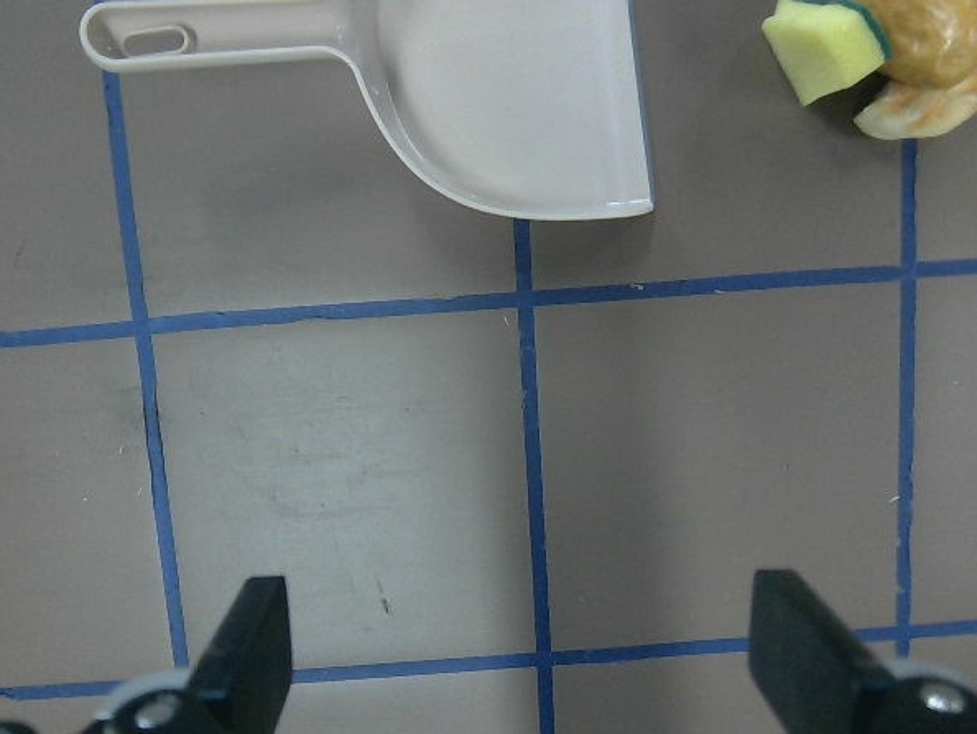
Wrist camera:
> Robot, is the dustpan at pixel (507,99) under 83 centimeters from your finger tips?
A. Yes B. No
A.
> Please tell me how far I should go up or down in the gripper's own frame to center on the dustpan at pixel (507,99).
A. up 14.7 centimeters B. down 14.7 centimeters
A.
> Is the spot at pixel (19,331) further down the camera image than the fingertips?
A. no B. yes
A.
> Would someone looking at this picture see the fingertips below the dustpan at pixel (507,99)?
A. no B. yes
B.
